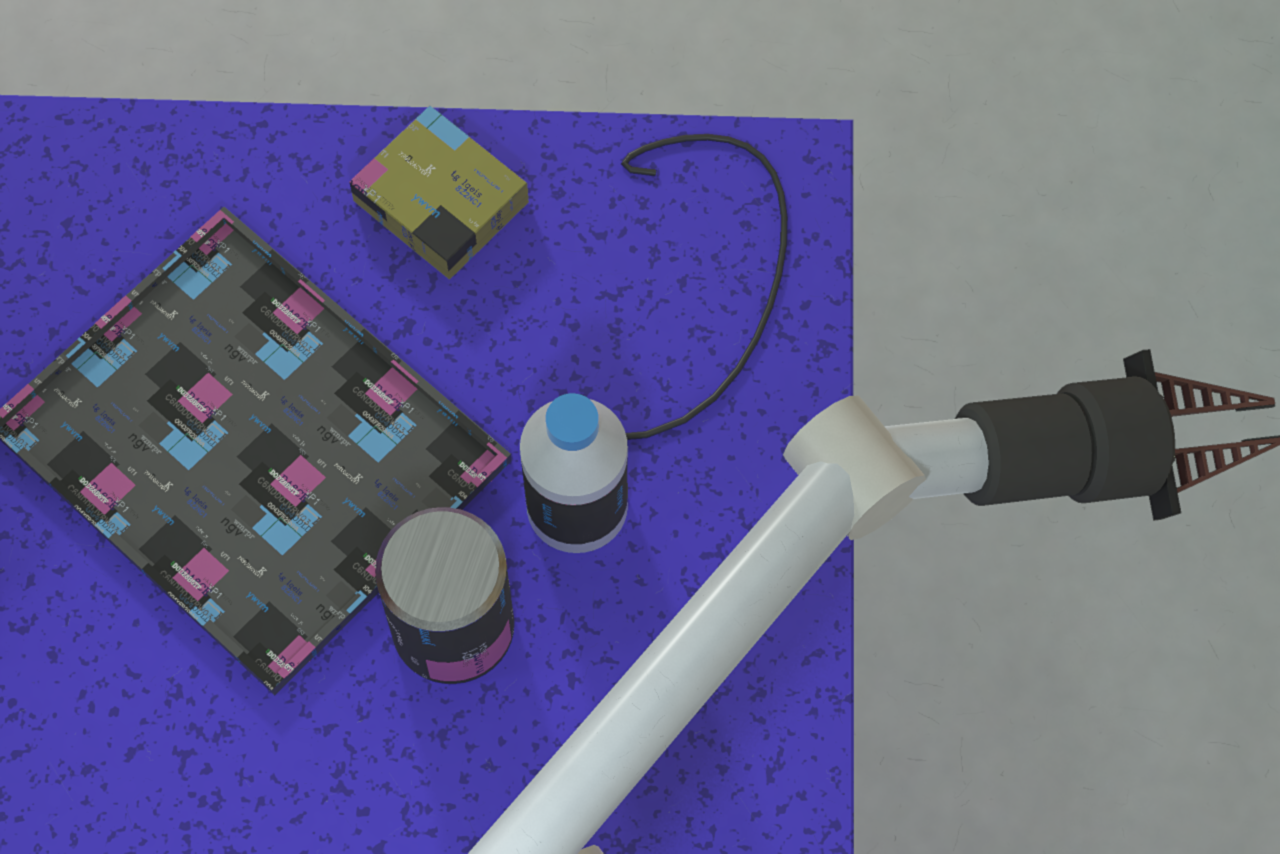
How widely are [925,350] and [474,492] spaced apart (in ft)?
3.556

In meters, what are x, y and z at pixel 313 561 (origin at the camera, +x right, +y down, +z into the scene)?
(-0.199, 0.082, 1.508)

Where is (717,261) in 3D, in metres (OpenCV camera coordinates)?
(0.050, -0.106, 1.591)

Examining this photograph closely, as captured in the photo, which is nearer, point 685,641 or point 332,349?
point 685,641

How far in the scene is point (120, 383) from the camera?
155.4cm

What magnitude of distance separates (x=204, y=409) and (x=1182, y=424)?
1.250 m

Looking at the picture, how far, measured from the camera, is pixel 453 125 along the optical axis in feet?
5.242

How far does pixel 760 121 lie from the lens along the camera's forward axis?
5.351 ft

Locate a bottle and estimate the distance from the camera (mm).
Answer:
[575,473], 1417 mm

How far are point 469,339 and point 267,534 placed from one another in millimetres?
179

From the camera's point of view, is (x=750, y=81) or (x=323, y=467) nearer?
(x=323, y=467)

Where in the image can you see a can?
[446, 595]

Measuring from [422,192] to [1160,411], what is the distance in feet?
1.629

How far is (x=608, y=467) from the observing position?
142.4 centimetres

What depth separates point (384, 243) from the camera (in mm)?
1596

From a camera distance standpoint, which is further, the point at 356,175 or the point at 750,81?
the point at 750,81

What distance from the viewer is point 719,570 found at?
128.0 cm

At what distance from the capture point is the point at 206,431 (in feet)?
5.056

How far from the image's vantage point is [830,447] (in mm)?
1314
